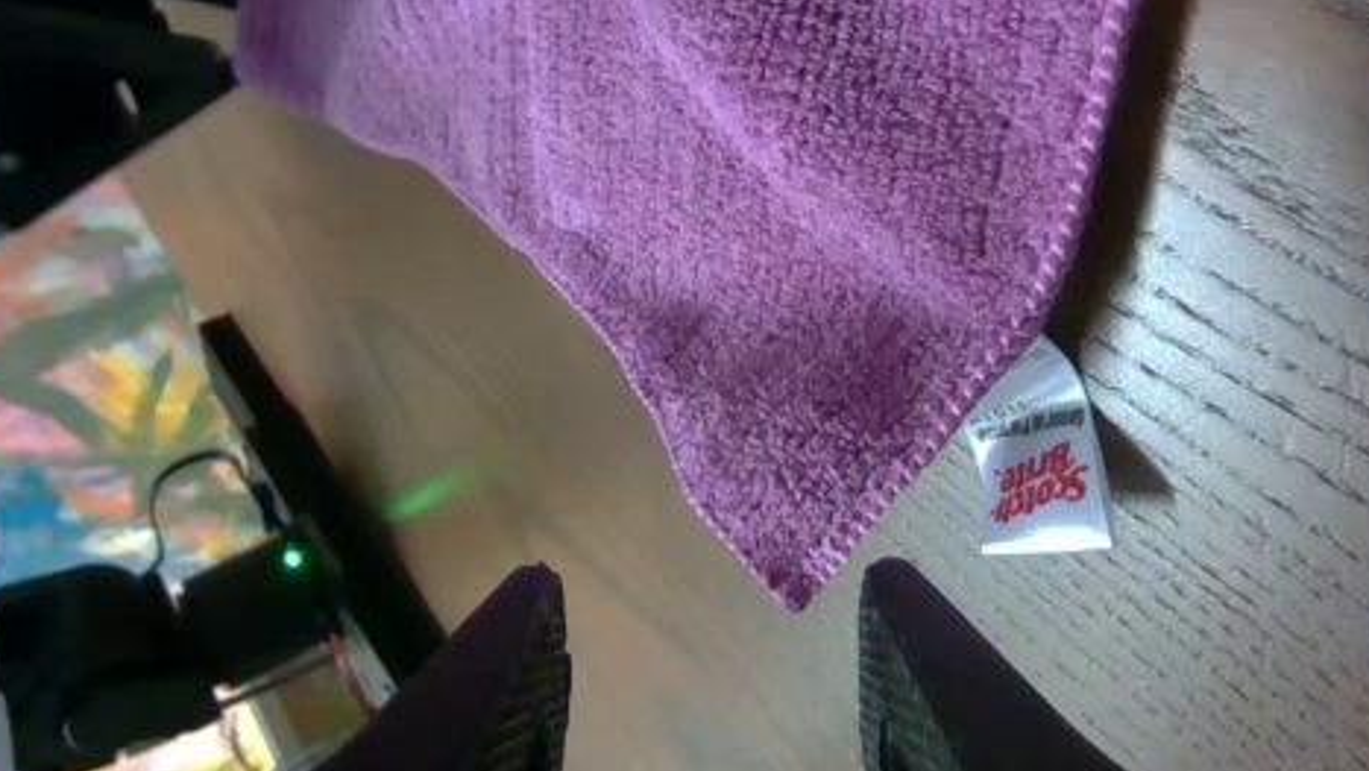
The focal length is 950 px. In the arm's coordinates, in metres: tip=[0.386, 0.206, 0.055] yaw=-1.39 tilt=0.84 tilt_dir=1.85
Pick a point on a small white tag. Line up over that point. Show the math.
Small white tag: at (1033, 420)
Spot straight below the gripper: (1044, 390)
Gap right in the image ≈ -0.001 m
Gap up in the image ≈ -0.007 m
Image right, in the arm's axes = (cos(yaw), sin(yaw)) = (cos(-1.39), sin(-1.39)) = (0.180, -0.984)
Image up, in the arm's axes = (-sin(yaw), cos(yaw)) = (0.984, 0.180)
Move = gap right * image right + gap up * image up = -0.001 * (0.180, -0.984) + (-0.007) * (0.984, 0.180) = (-0.007, 0.000) m
New position = tip + move = (0.386, 0.206) + (-0.007, 0.000) = (0.379, 0.206) m
Length of the move = sqrt((-0.007)^2 + 0.000^2) = 0.007 m
Lined up already (within 0.02 m)? 0.007 < 0.02, so yes
